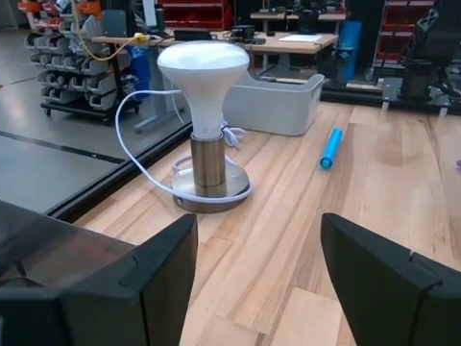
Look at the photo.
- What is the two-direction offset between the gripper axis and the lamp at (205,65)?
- 3.8 cm to the left / 5.3 cm up
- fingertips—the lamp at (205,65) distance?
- roughly 22.3 cm
